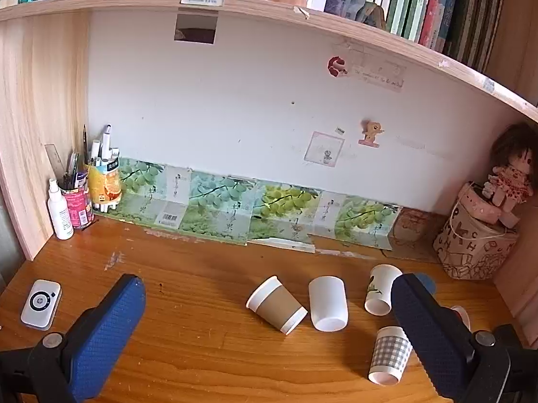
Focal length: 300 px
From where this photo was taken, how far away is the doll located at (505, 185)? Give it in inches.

21.4 in

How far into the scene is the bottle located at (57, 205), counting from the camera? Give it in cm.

47.4 cm

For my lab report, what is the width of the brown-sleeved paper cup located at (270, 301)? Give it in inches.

2.3 in

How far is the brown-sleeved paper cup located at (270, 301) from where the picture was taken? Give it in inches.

17.4 in

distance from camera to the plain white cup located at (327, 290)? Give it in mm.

486 mm

